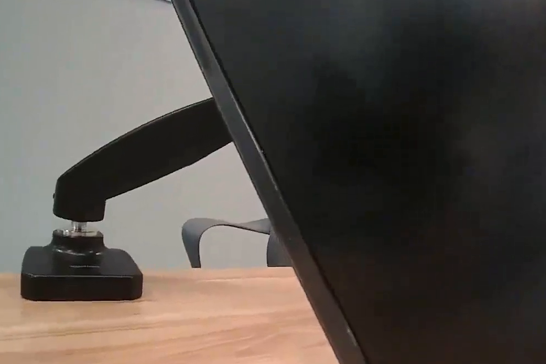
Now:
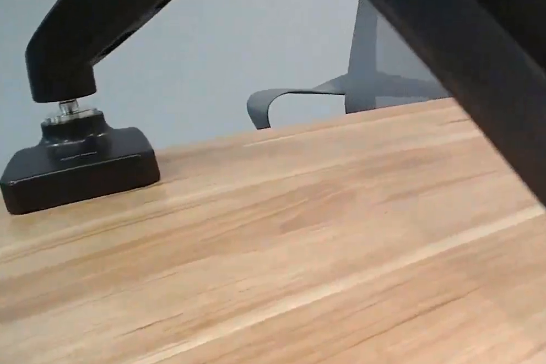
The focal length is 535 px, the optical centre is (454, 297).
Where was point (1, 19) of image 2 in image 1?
out of view
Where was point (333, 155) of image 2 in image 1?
[272, 303]
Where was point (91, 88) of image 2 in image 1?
[100, 216]
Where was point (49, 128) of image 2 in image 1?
[59, 237]
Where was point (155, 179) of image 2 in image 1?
[137, 296]
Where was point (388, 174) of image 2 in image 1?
[314, 326]
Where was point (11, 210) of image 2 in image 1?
[25, 295]
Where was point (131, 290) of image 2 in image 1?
out of view
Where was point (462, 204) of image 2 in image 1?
hidden
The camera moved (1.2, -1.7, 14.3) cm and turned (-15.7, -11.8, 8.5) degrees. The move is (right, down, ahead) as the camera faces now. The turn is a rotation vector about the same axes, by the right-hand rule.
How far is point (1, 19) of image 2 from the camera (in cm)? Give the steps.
Same point in image 1: out of view, so can't triangulate
Depth by eye ~ 111.1 cm
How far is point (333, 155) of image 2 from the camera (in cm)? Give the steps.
Same point in image 1: (272, 303)
Lens distortion: small
Without the rotation = (272, 303) rotated by (15.7, 11.8, -8.5) degrees = (377, 175)
Shift in x = 377 - 333 = 44 px
Pixels from centre = 377 - 454 = -77 px
Depth = (focal length * move right - pixels from centre * move ahead) / shift = (535 * 1.2 - (-77) * 14.3) / 44 = (642 - (-1101.1)) / 44 = 1743.1 / 44 = 39.6 cm
